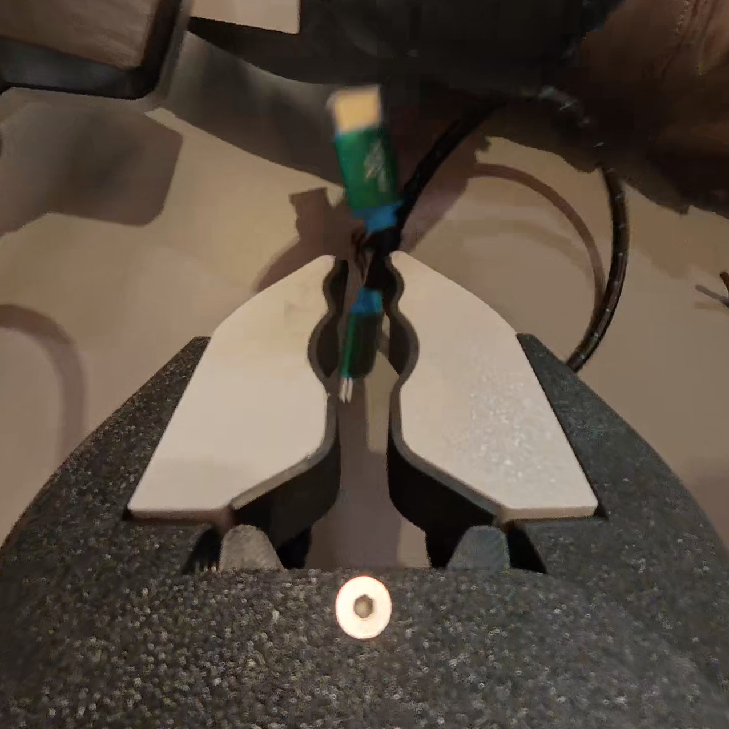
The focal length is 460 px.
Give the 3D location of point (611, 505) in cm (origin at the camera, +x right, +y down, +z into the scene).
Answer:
(3.4, 1.8, 6.7)

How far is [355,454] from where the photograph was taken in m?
0.188

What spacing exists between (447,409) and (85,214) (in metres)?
0.153

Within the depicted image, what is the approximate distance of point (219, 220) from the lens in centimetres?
17.3

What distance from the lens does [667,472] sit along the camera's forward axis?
0.234ft

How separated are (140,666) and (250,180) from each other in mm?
166

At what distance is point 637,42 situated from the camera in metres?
0.176

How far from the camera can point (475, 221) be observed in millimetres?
208

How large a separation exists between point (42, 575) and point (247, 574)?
0.026 meters

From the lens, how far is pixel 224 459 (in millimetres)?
73

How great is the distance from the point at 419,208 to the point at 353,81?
7.0 cm

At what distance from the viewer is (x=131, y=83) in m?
0.106

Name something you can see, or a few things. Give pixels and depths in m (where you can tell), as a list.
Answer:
- thin black cable (616,257)
- beige table (56,221): 0.157 m

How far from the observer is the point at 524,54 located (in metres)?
0.062

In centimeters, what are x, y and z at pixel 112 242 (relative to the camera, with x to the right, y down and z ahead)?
(-9.2, -4.6, 16.2)
